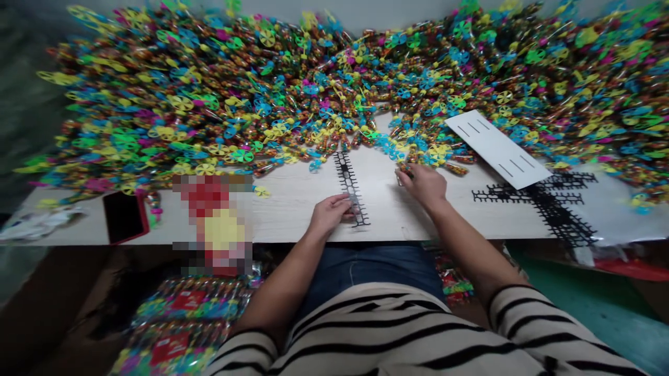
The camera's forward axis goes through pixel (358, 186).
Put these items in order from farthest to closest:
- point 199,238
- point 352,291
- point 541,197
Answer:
point 541,197, point 199,238, point 352,291

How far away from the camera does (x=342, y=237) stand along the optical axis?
1.240 ft

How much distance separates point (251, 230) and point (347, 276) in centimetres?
27.6

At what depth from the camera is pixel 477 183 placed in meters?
0.445

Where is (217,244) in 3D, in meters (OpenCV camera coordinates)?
(-0.330, 0.180, 0.391)

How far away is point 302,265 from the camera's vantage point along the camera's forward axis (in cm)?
27.8

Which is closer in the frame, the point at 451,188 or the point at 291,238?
the point at 291,238

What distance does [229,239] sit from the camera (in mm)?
401

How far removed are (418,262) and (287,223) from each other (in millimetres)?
339

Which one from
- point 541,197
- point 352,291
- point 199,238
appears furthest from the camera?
point 541,197

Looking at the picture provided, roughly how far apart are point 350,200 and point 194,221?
14.07 inches

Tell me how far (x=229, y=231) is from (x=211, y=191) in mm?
239

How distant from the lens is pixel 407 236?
383mm

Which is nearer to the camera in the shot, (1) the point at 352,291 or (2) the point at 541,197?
(1) the point at 352,291

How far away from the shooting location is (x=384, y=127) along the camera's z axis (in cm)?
50.1

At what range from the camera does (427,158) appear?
1.498 ft

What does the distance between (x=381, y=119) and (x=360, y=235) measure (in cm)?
44.9

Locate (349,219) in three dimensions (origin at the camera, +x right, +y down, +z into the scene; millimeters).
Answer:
(-17, 95, 358)

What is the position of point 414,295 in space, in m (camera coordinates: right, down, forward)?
(0.103, 0.257, 0.297)

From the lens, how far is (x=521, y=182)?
41.7 centimetres

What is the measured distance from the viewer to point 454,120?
47.2 cm

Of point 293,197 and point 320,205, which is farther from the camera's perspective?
point 293,197

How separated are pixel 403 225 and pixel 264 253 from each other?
0.581 m
